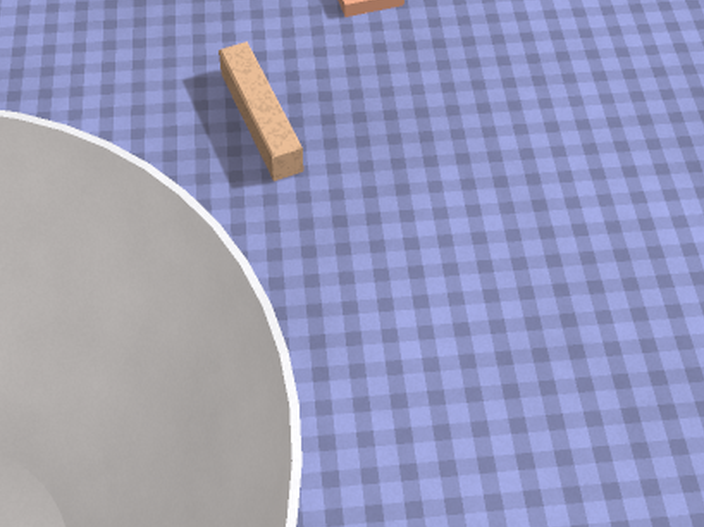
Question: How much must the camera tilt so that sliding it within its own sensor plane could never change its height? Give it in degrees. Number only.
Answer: 34

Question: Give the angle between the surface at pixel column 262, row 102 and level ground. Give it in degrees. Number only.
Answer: 0

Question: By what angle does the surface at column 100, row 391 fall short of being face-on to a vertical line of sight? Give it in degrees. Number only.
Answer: 47

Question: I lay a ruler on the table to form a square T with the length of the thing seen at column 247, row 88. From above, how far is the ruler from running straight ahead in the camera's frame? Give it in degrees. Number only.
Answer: 67

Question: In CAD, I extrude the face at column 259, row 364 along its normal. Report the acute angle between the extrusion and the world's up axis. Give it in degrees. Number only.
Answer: 64

